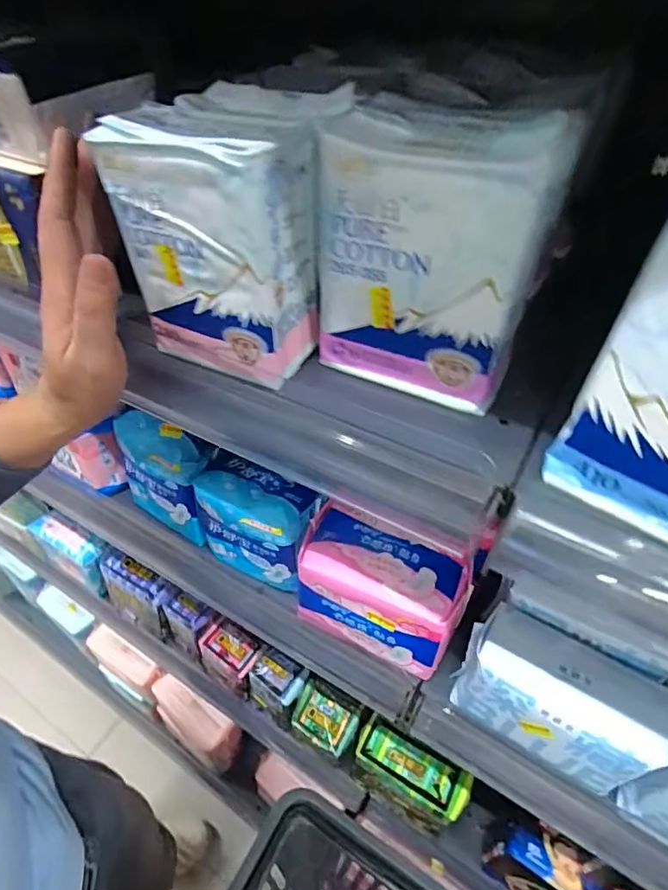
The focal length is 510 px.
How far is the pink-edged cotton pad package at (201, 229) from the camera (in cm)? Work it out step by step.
Edge pixels: (222, 110), (224, 374)
True size ≈ 13.8 cm
Size in pixels = √((224 − 222)² + (374 − 110)²) = 264 px
Distance = focal length × true size / size in pixels = 510 × 13.8 / 264 = 26.7 cm
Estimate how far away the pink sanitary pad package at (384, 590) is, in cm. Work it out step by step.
Edge pixels: (298, 551), (457, 625)
True size ≈ 14.1 cm
Size in pixels = √((457 − 298)² + (625 − 551)²) = 175 px
Distance = focal length × true size / size in pixels = 510 × 14.1 / 175 = 41.1 cm
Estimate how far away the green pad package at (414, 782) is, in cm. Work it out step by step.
Edge pixels: (356, 742), (465, 810)
True size ≈ 14.9 cm
Size in pixels = √((465 − 356)² + (810 − 742)²) = 128 px
Distance = focal length × true size / size in pixels = 510 × 14.9 / 128 = 59.4 cm
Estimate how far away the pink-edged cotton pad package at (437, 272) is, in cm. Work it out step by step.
Edge pixels: (459, 109), (461, 412)
True size ≈ 15.1 cm
Size in pixels = √((461 − 459)² + (412 − 109)²) = 303 px
Distance = focal length × true size / size in pixels = 510 × 15.1 / 303 = 25.4 cm
